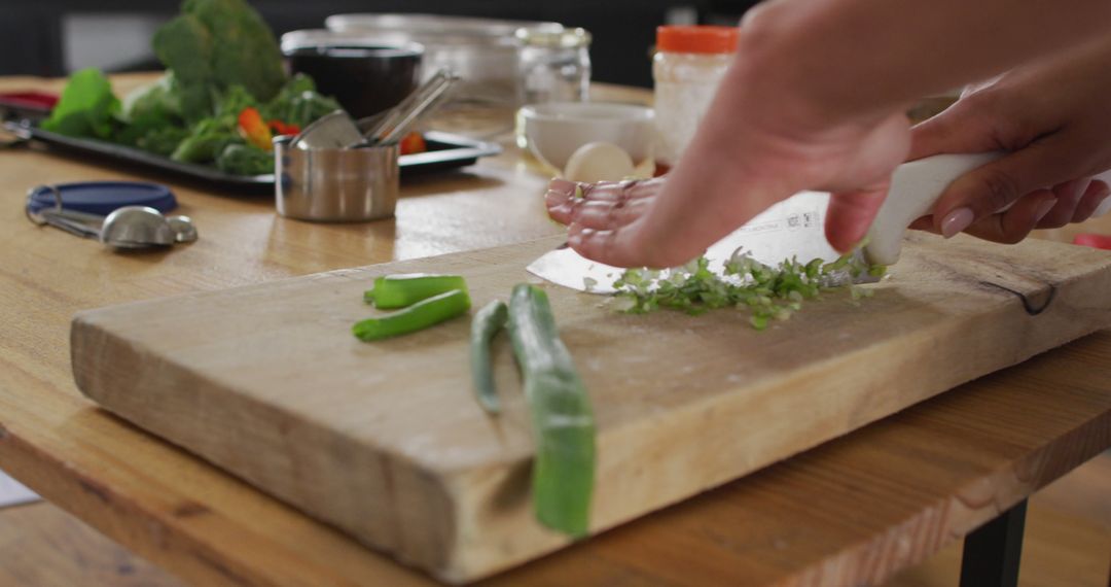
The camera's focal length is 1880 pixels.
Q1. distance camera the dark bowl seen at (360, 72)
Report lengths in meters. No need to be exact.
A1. 1.9 m

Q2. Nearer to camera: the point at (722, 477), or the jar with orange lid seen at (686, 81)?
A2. the point at (722, 477)

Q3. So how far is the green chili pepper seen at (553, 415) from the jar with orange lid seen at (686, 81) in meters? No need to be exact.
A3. 0.8 m

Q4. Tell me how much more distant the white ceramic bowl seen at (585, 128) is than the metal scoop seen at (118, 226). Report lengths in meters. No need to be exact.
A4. 0.3 m

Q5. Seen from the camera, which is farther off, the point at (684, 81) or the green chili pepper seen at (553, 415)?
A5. the point at (684, 81)

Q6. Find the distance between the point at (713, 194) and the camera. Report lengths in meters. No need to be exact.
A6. 1.0 m

